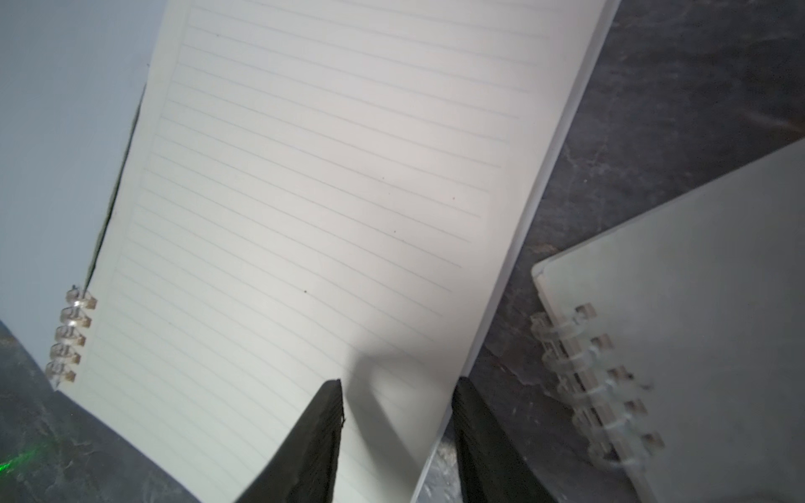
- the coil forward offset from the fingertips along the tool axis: 5.4cm
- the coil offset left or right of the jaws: left by 18.1cm
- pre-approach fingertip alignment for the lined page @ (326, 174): left by 2.9cm, up by 6.0cm
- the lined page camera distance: 11.4cm
